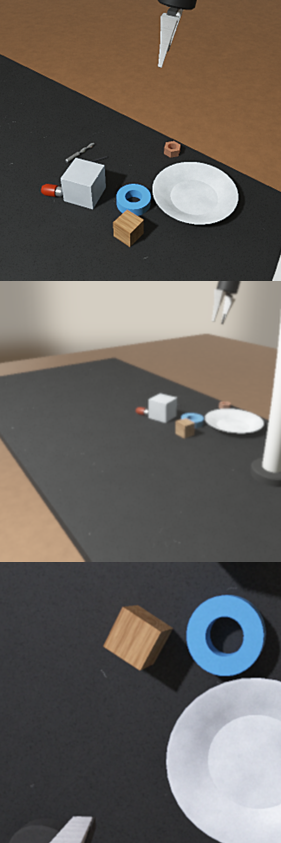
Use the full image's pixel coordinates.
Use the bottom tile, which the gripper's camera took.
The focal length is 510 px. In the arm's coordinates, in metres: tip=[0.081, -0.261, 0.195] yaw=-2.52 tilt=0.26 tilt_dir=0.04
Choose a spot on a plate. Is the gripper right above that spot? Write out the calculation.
Plate: at (257, 765)
Where the gripper would land: (278, 687)
Offset right in the image: about -0.013 m
Offset up in the image: about -0.074 m
Image right, in the arm's axes = (cos(yaw), sin(yaw)) = (cos(-2.52), sin(-2.52)) = (-0.813, -0.582)
Image up, in the arm's axes = (-sin(yaw), cos(yaw)) = (0.582, -0.813)
Move = offset right * image right + offset up * image up = -0.013 * (-0.813, -0.582) + (-0.074) * (0.582, -0.813) = (-0.032, 0.068) m
Goal = tip + move = (0.081, -0.261) + (-0.032, 0.068) = (0.049, -0.193) m
Distance to move = sqrt((-0.032)^2 + 0.068^2) = 0.075 m
Lined up (within 0.02 m)? 0.075 >= 0.02, so no
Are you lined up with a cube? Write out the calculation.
Cube: at (137, 637)
Where the gripper would land: (278, 687)
Offset right in the image: about -0.115 m
Offset up in the image: about 0.035 m
Image right, in the arm's axes = (cos(yaw), sin(yaw)) = (cos(-2.52), sin(-2.52)) = (-0.813, -0.582)
Image up, in the arm's axes = (-sin(yaw), cos(yaw)) = (0.582, -0.813)
Move = offset right * image right + offset up * image up = -0.115 * (-0.813, -0.582) + 0.035 * (0.582, -0.813) = (0.114, 0.038) m
Goal = tip + move = (0.081, -0.261) + (0.114, 0.038) = (0.195, -0.223) m
Distance to move = sqrt(0.114^2 + 0.038^2) = 0.120 m
Lined up (within 0.02 m)? 0.120 >= 0.02, so no
